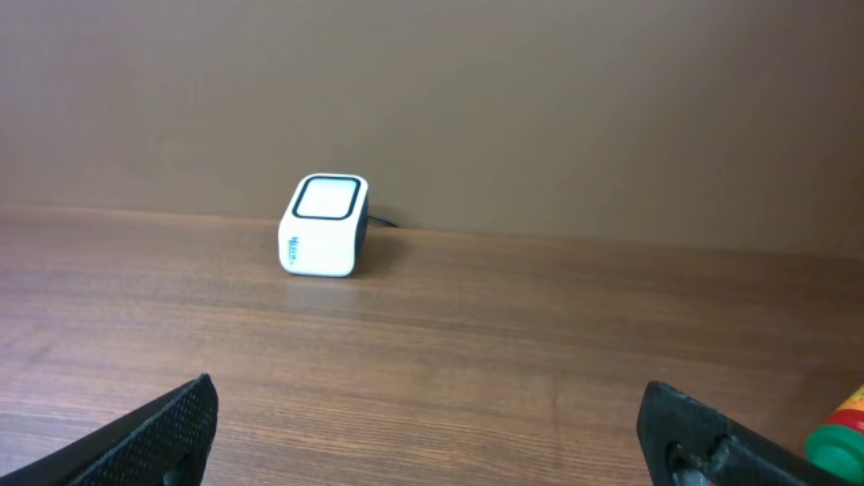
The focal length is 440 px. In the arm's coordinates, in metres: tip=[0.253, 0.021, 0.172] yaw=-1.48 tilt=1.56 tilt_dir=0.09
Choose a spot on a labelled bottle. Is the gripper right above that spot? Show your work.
Labelled bottle: at (834, 443)
Spot straight below the gripper: below the picture
Error right in the picture ≈ 0.257 m
Error up in the picture ≈ 0.122 m
Picture right, in the arm's axes = (cos(yaw), sin(yaw)) = (cos(-1.48), sin(-1.48)) = (0.091, -0.996)
Picture up, in the arm's axes = (-sin(yaw), cos(yaw)) = (0.996, 0.091)
Move = error right · picture right + error up · picture up = 0.257 · (0.091, -0.996) + 0.122 · (0.996, 0.091) = (0.145, -0.245) m
New position = tip + move = (0.253, 0.021) + (0.145, -0.245) = (0.398, -0.224) m
Length of the move = √(0.145² + (-0.245)²) = 0.285 m
Lined up (within 0.02 m)? 0.285 ≥ 0.02, so no
